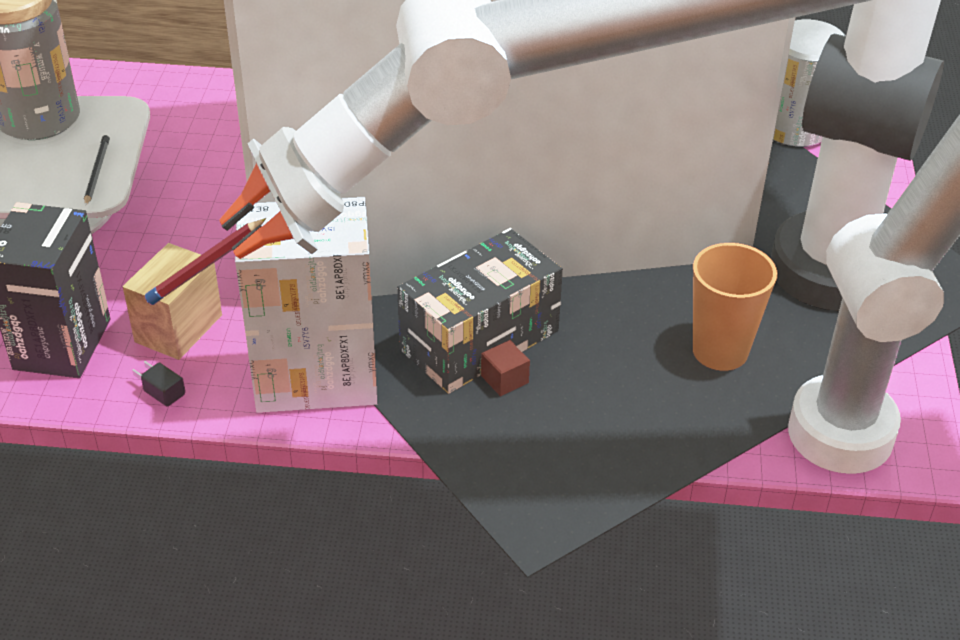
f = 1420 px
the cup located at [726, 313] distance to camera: 1159 mm.
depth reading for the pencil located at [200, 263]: 932 mm.
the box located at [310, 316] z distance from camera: 1104 mm.
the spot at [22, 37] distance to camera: 1255 mm.
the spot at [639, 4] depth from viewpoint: 861 mm.
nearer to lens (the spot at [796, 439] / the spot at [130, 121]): The spot at [796, 439].
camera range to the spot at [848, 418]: 1110 mm.
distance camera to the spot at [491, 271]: 1192 mm.
